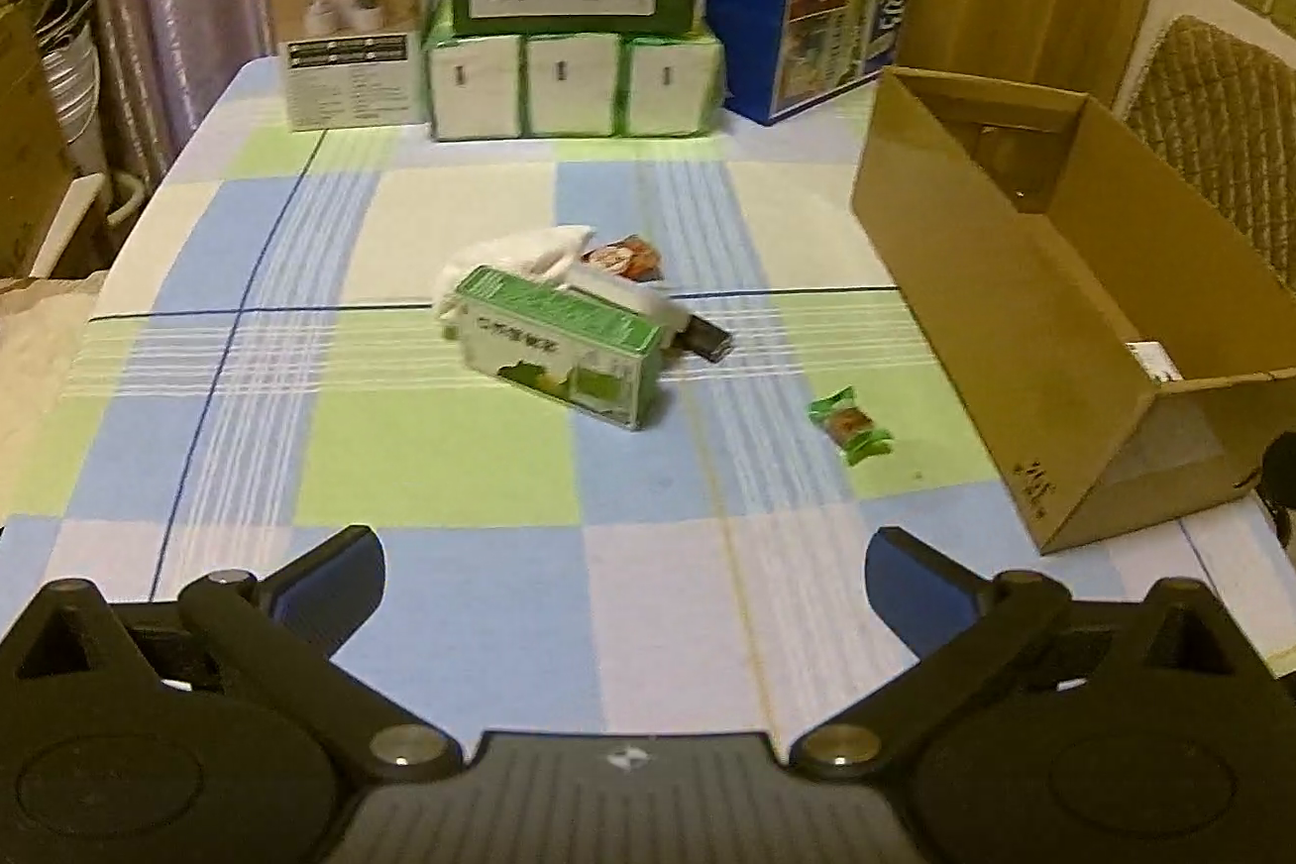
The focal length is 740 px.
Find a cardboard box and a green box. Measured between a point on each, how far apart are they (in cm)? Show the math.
Cardboard box: at (1133, 250), depth: about 49.2 cm
Green box: at (572, 348), depth: about 38.6 cm
Gap in the image plane: about 44.4 cm
Depth gap = 49.2 - 38.6 = 10.6 cm
Total distance = sqrt(gap in the image plane^2 + depth gap^2) = sqrt(44.4^2 + 10.6^2) = 45.6 cm
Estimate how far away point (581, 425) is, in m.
0.41
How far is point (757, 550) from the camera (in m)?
0.35
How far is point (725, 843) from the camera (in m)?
0.05
